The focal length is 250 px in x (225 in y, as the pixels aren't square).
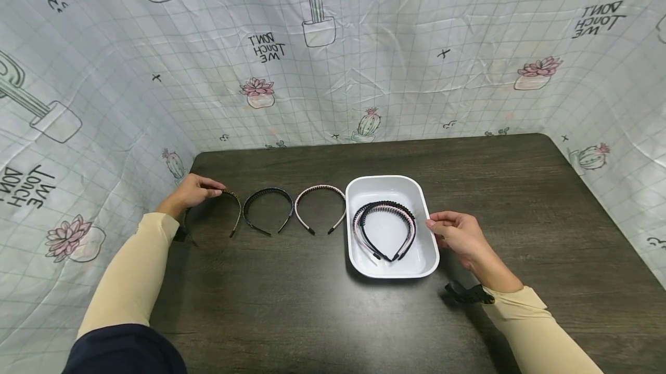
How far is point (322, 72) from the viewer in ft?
1.730

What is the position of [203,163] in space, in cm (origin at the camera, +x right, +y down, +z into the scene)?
(-34.6, -7.4, 72.9)

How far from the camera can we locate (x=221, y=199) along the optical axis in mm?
658

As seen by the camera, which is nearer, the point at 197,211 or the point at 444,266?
the point at 444,266

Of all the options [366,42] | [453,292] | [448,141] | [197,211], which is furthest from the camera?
[448,141]

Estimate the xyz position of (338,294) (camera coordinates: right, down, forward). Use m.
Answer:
(0.030, 0.234, 0.491)

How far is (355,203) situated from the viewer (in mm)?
587

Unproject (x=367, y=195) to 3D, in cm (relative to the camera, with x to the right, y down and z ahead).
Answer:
(10.4, 2.3, 57.7)

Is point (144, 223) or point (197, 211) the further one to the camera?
point (197, 211)

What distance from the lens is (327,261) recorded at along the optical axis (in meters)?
0.530

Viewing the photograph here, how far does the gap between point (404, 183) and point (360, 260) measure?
0.687 ft

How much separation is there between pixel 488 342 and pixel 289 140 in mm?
649

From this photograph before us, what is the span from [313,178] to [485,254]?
1.350ft

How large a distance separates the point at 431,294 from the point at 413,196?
0.719ft

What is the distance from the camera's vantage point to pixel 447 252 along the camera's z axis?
1.711 ft

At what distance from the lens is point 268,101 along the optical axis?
1.997 ft

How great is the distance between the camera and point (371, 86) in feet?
1.876

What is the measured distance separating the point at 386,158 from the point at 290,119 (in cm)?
28.1

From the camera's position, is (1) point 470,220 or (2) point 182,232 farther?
(2) point 182,232

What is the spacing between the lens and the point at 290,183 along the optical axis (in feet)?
2.164

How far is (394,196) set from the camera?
57.1cm

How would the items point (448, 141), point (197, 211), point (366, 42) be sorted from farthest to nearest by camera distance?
point (448, 141)
point (197, 211)
point (366, 42)

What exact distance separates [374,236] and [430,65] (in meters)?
0.412
